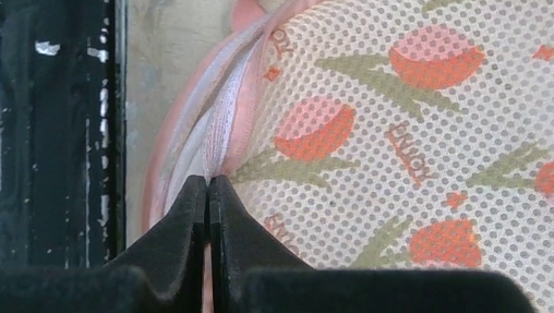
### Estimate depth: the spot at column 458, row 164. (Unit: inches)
About 7 in.

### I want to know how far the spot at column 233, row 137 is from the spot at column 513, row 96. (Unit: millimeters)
About 101 mm.

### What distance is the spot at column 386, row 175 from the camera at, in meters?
That's 0.18 m.

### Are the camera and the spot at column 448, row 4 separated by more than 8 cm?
Yes.

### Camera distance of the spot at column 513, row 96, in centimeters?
Somewhere near 18 cm.

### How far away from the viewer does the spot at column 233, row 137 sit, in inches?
The spot at column 233, row 137 sits about 7 in away.

